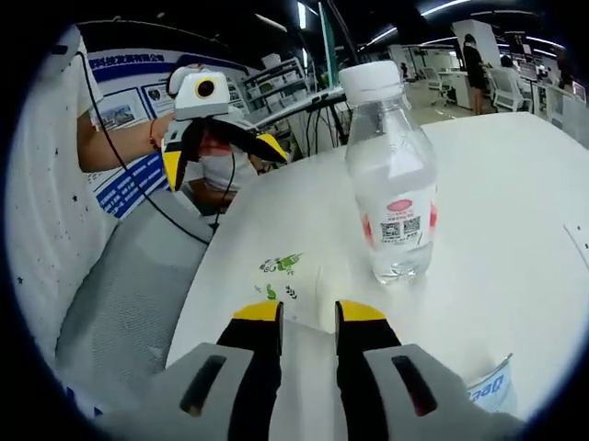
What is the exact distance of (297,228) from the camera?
0.289m

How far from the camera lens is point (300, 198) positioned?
1.158 ft

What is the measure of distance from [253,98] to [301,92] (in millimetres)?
1142

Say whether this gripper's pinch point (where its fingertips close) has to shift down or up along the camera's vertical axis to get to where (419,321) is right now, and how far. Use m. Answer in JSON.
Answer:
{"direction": "down", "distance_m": 0.034}

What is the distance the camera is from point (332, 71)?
1.253ft

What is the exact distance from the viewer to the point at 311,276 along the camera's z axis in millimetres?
133

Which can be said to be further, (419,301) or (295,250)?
(295,250)

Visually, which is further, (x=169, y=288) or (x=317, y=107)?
(x=317, y=107)

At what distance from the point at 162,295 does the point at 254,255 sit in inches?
7.21

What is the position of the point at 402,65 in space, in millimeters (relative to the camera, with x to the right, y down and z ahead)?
(2437, -3721, 3314)

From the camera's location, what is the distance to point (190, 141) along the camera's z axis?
19.6 cm

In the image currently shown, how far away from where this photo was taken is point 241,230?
348mm

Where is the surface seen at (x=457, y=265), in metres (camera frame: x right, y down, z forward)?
(0.149, 0.050, 0.141)

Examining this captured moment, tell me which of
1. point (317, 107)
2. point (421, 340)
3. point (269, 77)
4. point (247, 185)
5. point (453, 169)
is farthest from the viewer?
point (269, 77)

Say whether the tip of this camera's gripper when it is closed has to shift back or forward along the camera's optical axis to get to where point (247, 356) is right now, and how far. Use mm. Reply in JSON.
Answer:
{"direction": "back", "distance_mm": 72}

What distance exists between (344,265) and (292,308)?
0.090 metres

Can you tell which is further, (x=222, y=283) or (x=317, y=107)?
(x=317, y=107)

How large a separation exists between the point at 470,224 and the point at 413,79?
5.135 meters

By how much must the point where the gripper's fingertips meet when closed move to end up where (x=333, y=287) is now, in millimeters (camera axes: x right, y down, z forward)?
(18, 19, 60)

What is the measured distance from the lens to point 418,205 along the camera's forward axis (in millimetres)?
89

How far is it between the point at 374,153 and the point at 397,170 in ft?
0.046

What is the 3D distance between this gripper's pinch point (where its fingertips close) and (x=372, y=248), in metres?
0.048

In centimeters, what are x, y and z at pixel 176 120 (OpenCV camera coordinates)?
(-16.9, -12.3, 19.1)

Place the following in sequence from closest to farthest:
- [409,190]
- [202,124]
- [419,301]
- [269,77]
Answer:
[409,190] → [419,301] → [202,124] → [269,77]

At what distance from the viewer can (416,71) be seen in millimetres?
3090

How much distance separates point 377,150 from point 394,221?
4.0 centimetres

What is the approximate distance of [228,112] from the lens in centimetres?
23.3
